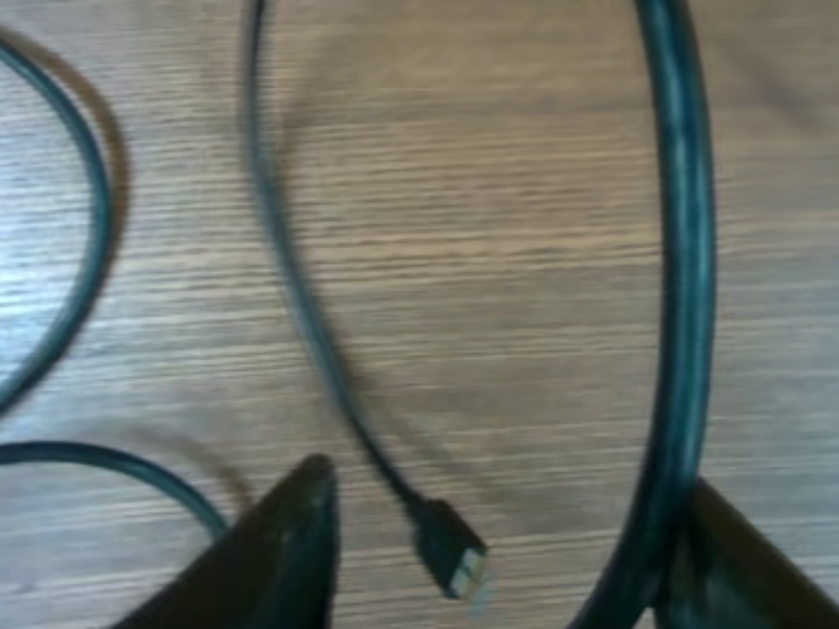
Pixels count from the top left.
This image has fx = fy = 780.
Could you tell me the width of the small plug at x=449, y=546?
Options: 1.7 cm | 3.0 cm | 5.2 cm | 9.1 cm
1.7 cm
